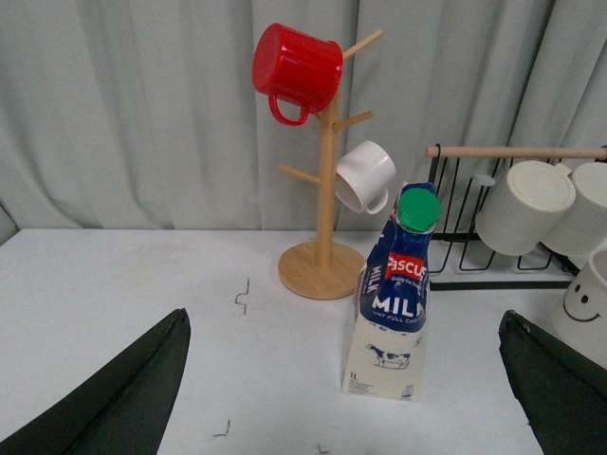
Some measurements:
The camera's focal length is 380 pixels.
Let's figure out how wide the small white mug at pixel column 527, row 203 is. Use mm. I'd estimate 76 mm.
